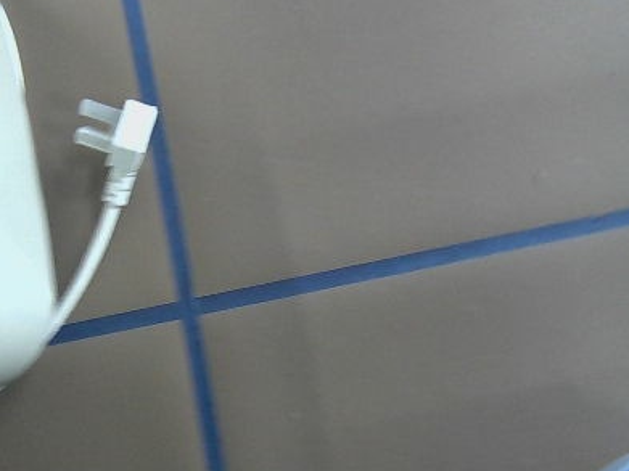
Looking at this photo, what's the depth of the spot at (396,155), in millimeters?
That's 425mm.
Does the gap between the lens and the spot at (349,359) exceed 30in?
no
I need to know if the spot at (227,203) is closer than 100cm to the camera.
yes
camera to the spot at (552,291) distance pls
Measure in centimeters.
42.3cm or so.
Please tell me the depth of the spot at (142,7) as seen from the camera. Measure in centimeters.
Maybe 42.3cm.
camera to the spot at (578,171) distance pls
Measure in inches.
Maybe 17.0in.
